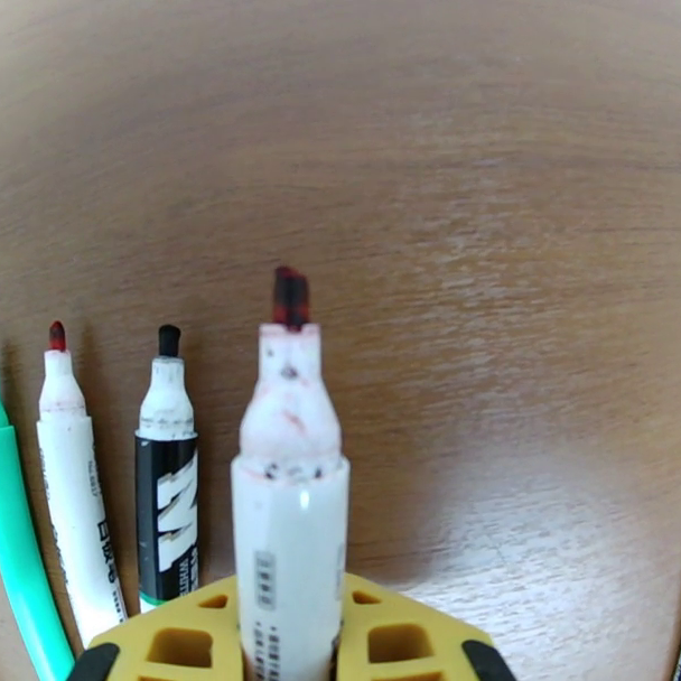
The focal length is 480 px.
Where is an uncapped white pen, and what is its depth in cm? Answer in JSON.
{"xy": [289, 481], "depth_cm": 5.5}
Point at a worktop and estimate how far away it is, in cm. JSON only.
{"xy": [495, 168], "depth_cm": 10.5}
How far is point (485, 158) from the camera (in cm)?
10.6
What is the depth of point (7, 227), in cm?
12.6
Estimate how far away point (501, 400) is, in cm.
10.6
